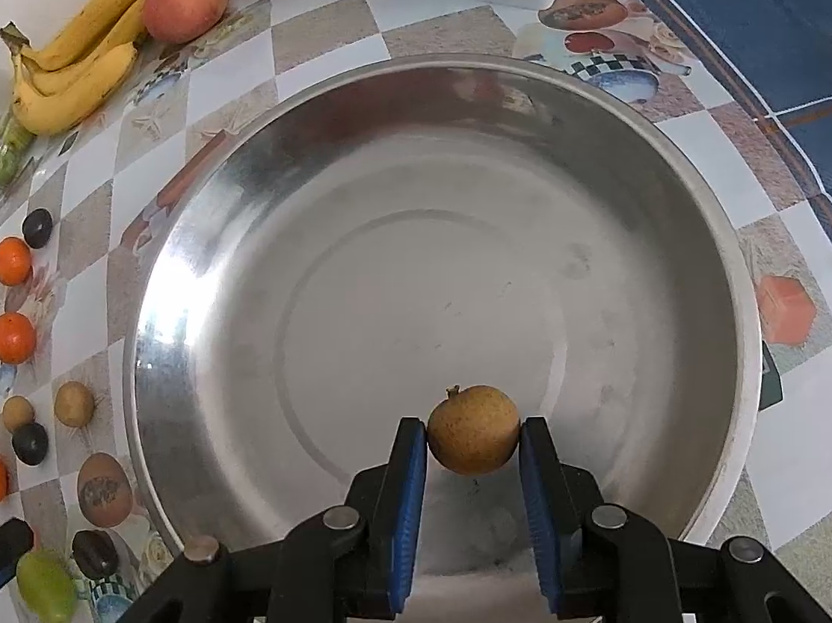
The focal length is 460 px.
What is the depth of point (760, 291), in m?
0.157
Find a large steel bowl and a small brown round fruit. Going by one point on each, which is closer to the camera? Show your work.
Large steel bowl: pixel (421, 227), depth ~ 18.5 cm
Small brown round fruit: pixel (475, 426), depth ~ 11.5 cm
Depths: 11.5 < 18.5
Closer: small brown round fruit
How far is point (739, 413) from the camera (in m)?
0.116
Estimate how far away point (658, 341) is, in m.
0.153
